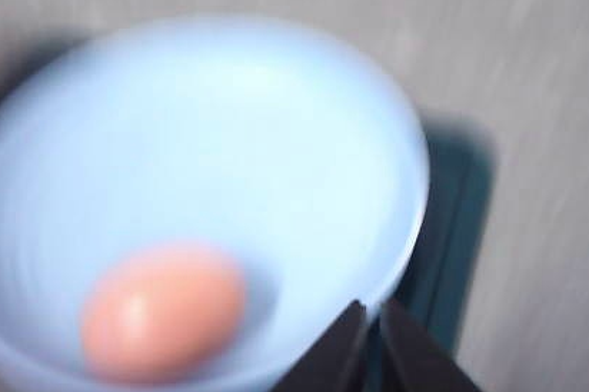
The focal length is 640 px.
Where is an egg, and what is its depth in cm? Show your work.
Pixel: (163, 312)
Edges: (83, 313), (242, 313)
Span in pixels = 242 - 83 = 159 px
Actual span ≈ 5.6 cm
Distance from the camera = focal length · actual span / span in pixels = 640 · 5.6 / 159 = 22.5 cm
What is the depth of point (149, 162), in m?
0.33
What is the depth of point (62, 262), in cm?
28.7
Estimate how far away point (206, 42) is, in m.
0.35
